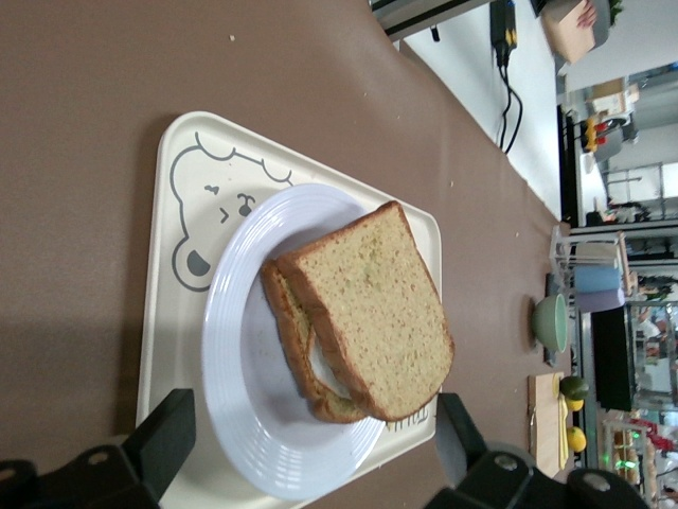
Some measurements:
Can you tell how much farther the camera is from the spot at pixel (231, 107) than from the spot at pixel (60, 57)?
3.3 in
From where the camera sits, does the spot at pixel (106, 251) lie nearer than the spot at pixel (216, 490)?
Yes
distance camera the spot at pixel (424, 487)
18.8 in
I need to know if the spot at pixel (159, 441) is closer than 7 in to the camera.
Yes
